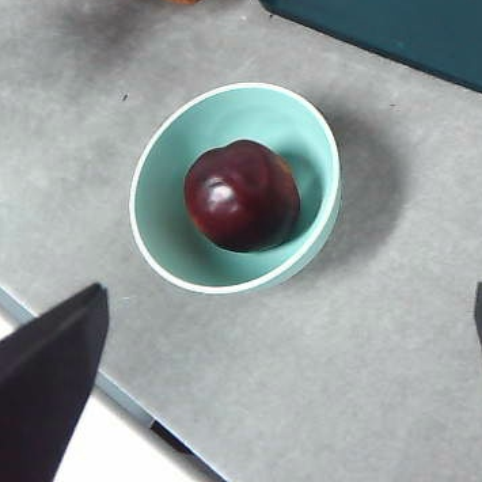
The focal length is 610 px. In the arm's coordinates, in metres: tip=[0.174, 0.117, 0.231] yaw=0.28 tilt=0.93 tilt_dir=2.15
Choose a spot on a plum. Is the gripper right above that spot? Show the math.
Plum: at (241, 186)
Spot straight below the gripper: (445, 413)
Gap right in the picture ≈ -0.081 m
Gap up in the picture ≈ 0.101 m
Picture right, in the arm's axes = (cos(yaw), sin(yaw)) = (cos(0.28), sin(0.28)) = (0.961, 0.276)
Picture up, in the arm's axes = (-sin(yaw), cos(yaw)) = (-0.276, 0.961)
Move = gap right × picture right + gap up × picture up = -0.081 × (0.961, 0.276) + 0.101 × (-0.276, 0.961) = (-0.106, 0.075) m
Goal = tip + move = (0.174, 0.117) + (-0.106, 0.075) = (0.068, 0.192) m
Length of the move = √((-0.106)² + 0.075²) = 0.130 m
Lined up (within 0.02 m)? 0.130 ≥ 0.02, so no
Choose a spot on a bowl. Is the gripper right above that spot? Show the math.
Bowl: at (268, 114)
Spot straight below the gripper: (445, 413)
Gap right in the picture ≈ -0.080 m
Gap up in the picture ≈ 0.162 m
Picture right, in the arm's axes = (cos(yaw), sin(yaw)) = (cos(0.28), sin(0.28)) = (0.961, 0.276)
Picture up, in the arm's axes = (-sin(yaw), cos(yaw)) = (-0.276, 0.961)
Move = gap right × picture right + gap up × picture up = -0.080 × (0.961, 0.276) + 0.162 × (-0.276, 0.961) = (-0.122, 0.134) m
Goal = tip + move = (0.174, 0.117) + (-0.122, 0.134) = (0.052, 0.251) m
Length of the move = √((-0.122)² + 0.134²) = 0.181 m
Lined up (within 0.02 m)? 0.181 ≥ 0.02, so no
